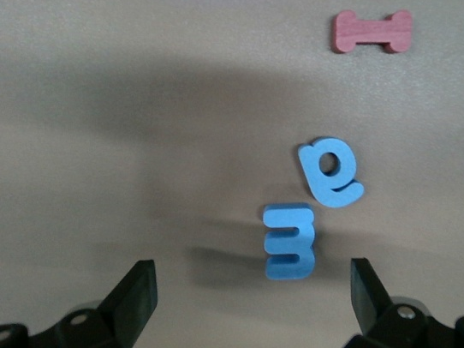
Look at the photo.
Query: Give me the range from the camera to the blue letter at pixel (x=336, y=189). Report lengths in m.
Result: approximately 0.156 m
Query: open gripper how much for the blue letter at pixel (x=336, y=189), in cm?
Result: approximately 2.3 cm
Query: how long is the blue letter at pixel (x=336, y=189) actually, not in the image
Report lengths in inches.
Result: approximately 1.3 in
